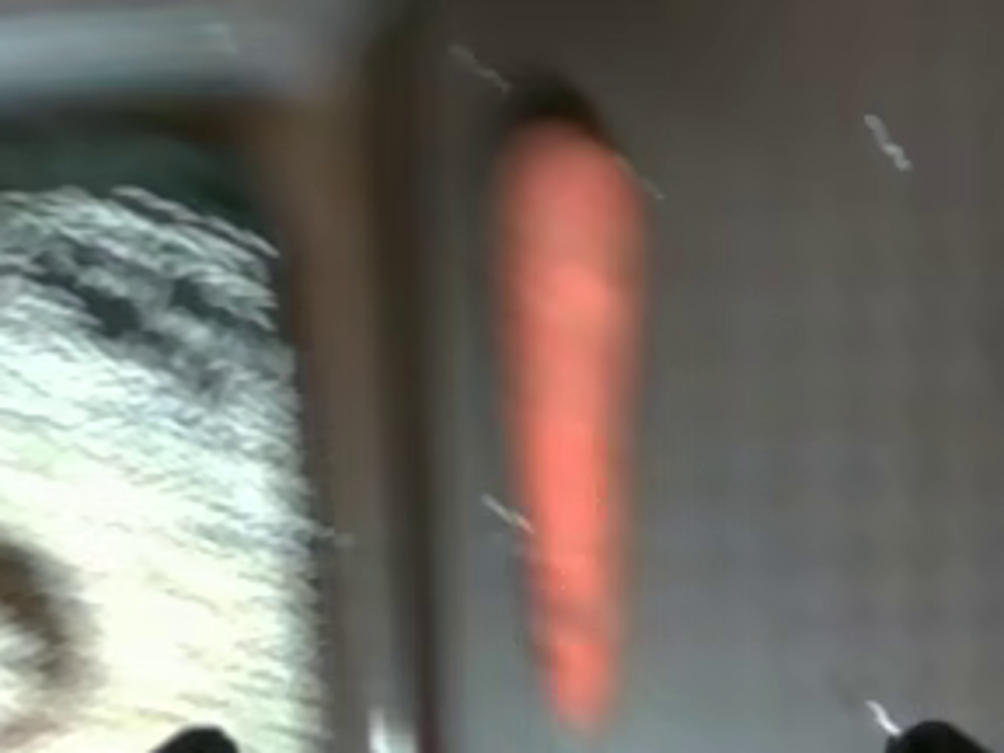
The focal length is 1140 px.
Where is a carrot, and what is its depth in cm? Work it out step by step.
Position in the image: (569, 200)
Edge pixels: (510, 425), (629, 425)
Size in the image = 629 - 510 = 119 px
Physical size ≈ 2.6 cm
Depth = focal length × physical size / size in the image = 1140 × 2.6 / 119 = 24.9 cm
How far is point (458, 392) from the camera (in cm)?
26.3
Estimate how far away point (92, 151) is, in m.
0.249
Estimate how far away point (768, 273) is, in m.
0.269
